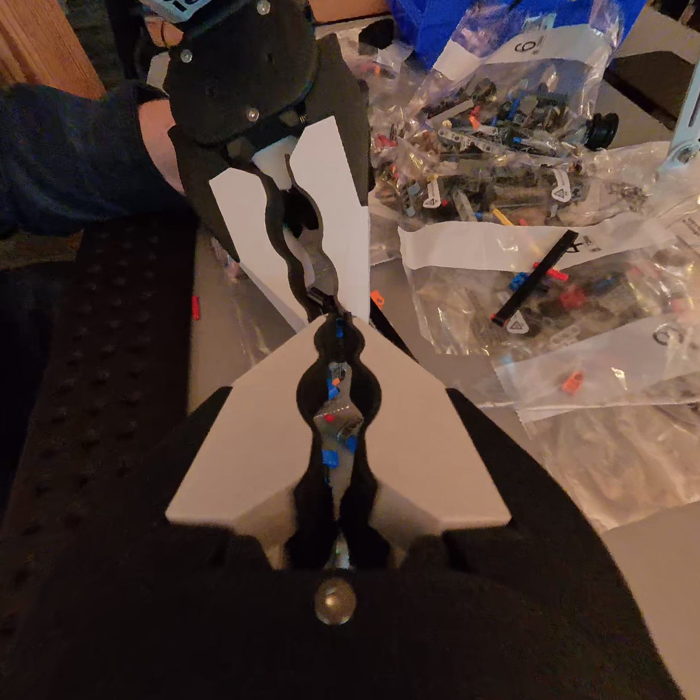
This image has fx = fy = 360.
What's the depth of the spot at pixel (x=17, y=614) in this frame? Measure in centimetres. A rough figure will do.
The camera is 17 cm from the spot at pixel (x=17, y=614).
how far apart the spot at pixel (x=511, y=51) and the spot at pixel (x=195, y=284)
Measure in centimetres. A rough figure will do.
I get 40 cm.
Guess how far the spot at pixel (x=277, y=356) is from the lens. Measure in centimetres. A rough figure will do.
11 cm or so.
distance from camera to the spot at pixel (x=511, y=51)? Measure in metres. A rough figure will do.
The depth is 0.38 m.
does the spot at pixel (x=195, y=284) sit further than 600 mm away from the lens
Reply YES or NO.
NO.
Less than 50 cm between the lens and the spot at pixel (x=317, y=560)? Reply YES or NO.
YES.
